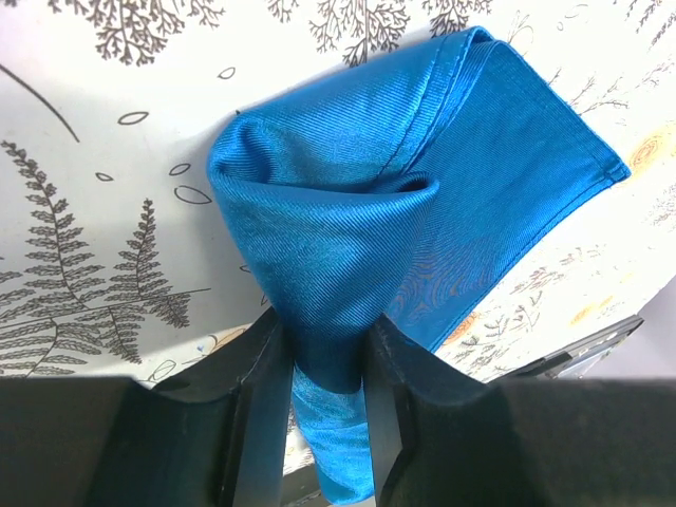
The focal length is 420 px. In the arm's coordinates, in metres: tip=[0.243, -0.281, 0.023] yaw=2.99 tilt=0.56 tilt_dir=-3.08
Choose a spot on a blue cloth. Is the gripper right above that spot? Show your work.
Blue cloth: at (367, 147)
Where the gripper would land: (314, 292)
Offset right in the picture ≈ 0.011 m
Offset up in the picture ≈ 0.063 m
Picture right, in the arm's axes = (cos(yaw), sin(yaw)) = (cos(2.99), sin(2.99)) = (-0.989, 0.151)
Picture up, in the arm's axes = (-sin(yaw), cos(yaw)) = (-0.151, -0.989)
Move = offset right × picture right + offset up × picture up = 0.011 × (-0.989, 0.151) + 0.063 × (-0.151, -0.989) = (-0.020, -0.061) m
Goal = tip + move = (0.243, -0.281) + (-0.020, -0.061) = (0.223, -0.342) m
Distance to move = √((-0.020)² + (-0.061)²) = 0.064 m
Lined up (within 0.02 m)? 0.064 ≥ 0.02, so no
